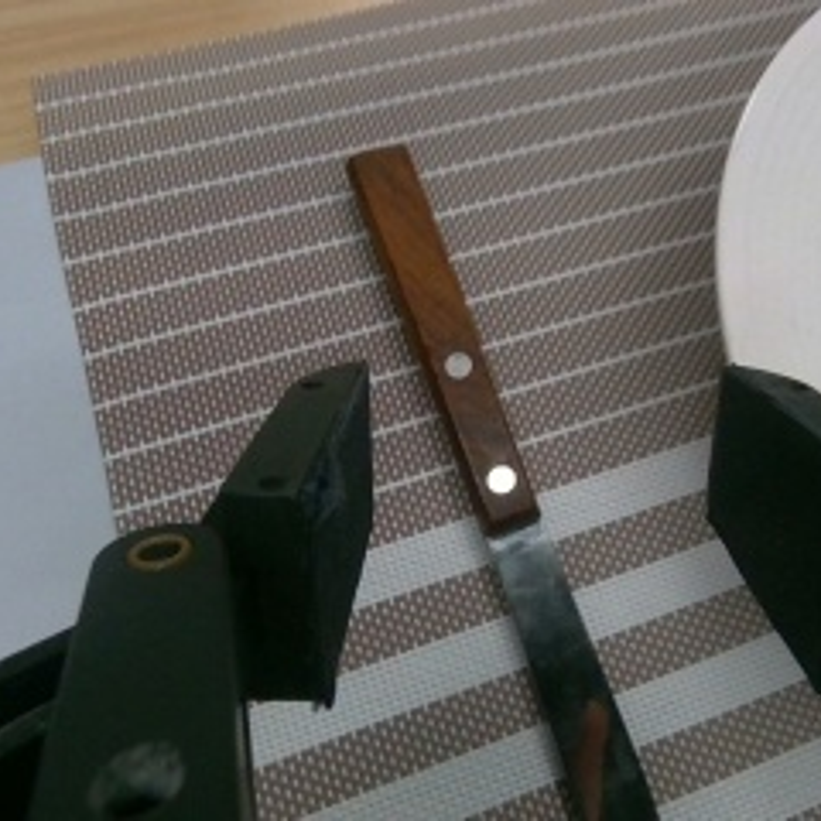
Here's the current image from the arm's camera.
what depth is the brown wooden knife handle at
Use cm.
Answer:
17.9 cm
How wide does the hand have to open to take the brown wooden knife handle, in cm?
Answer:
1.3 cm
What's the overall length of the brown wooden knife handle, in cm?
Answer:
9.8 cm
